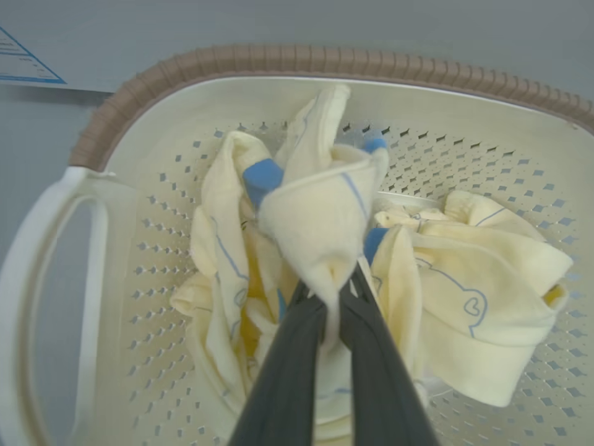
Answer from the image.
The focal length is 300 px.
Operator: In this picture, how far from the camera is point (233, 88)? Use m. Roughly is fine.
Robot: ~0.13 metres
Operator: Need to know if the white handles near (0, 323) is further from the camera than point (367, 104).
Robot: no
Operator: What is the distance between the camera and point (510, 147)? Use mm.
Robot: ~163 millimetres
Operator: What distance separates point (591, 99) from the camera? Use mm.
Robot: ~161 millimetres
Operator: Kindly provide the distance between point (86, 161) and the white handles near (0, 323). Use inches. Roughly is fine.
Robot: ~2 inches
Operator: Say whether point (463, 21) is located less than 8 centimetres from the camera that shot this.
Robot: no
